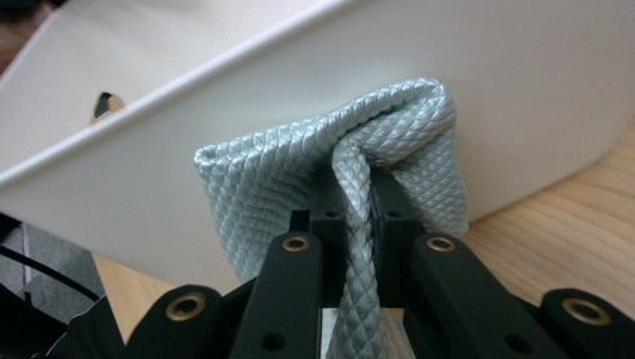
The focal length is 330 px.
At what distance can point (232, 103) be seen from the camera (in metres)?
0.088

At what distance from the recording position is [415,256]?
0.070m

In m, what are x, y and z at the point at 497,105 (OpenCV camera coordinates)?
(0.070, -0.028, 0.125)

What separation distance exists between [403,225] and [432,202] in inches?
1.59

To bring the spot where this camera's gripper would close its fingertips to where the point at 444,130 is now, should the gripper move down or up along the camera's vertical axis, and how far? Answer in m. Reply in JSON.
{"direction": "up", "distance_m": 0.021}

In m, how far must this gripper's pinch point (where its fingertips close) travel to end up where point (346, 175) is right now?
0.023

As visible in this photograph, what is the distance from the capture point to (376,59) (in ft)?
0.281

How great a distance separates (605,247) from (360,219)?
0.477 feet

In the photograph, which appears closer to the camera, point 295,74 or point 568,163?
point 295,74

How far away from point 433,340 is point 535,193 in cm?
15.3

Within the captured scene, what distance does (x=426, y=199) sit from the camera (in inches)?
4.34

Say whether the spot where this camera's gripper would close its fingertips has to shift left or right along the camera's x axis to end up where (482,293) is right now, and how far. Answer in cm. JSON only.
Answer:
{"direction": "right", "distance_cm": 2.0}

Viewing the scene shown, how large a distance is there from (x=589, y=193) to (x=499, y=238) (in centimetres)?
5.2

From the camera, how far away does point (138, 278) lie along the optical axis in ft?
0.797

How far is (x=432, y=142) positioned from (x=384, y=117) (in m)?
0.017

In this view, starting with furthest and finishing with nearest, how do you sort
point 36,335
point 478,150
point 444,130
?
point 36,335 → point 478,150 → point 444,130

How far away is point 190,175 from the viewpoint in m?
0.103

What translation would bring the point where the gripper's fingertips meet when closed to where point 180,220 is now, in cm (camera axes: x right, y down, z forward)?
(-6.2, 1.0, 1.5)

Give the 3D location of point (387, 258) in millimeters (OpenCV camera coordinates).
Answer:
(17, 19, 77)

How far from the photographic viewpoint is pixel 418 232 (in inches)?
3.03

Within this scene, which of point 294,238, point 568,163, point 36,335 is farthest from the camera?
point 36,335

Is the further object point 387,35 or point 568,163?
point 568,163

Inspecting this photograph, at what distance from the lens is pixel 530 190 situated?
6.82 inches

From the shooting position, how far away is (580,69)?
121 millimetres

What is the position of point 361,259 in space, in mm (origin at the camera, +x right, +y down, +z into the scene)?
(11, 20, 80)

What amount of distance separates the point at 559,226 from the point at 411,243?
136 millimetres
